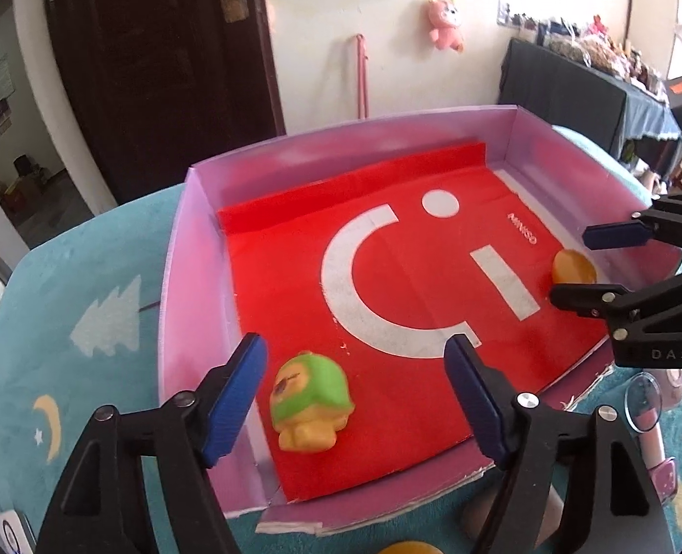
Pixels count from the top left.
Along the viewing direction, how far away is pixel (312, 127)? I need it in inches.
45

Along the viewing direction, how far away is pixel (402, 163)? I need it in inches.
9

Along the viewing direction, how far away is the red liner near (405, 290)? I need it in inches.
8

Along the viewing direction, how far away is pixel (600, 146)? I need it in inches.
29

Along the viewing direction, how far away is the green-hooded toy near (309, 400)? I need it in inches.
5

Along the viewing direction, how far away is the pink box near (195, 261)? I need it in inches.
7

